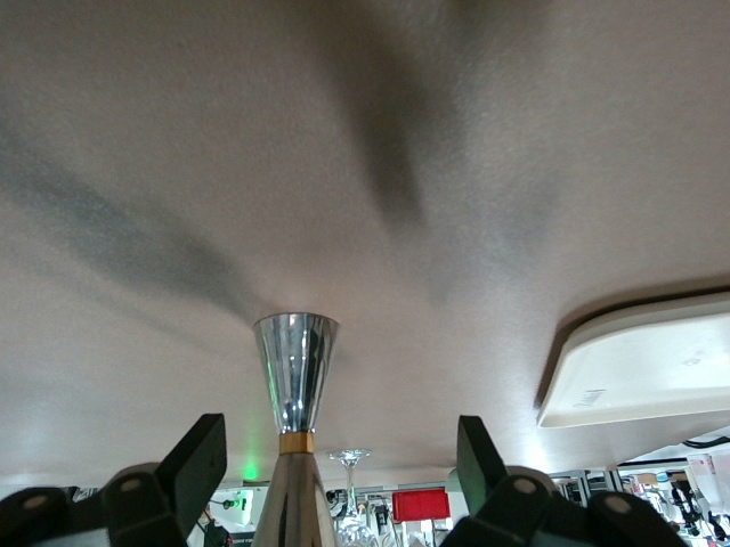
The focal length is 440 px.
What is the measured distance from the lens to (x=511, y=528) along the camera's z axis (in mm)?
88

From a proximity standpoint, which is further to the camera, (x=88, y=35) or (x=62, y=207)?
(x=62, y=207)

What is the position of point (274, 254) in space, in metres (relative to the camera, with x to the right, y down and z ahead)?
(-0.031, -0.008, 0.148)

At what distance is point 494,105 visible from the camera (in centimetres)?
9.8

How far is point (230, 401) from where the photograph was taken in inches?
12.80

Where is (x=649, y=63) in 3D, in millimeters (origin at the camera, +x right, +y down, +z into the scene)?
(58, -45, 91)

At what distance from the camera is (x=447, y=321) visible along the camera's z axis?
0.692 feet

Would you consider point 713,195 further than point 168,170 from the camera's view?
Yes

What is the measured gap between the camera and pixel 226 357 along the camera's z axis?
23.6 cm

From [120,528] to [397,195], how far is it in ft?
0.328

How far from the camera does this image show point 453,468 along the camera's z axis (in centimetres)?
105.3

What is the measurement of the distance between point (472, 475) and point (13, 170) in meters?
0.145

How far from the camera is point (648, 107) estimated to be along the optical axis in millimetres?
101

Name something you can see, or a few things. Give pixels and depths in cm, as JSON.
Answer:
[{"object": "cup", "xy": [295, 370], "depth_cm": 19.4}]

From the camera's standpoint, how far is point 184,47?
0.081 m

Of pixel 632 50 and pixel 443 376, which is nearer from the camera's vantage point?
pixel 632 50

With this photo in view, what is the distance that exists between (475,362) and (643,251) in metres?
0.134

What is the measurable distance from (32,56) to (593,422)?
513 mm
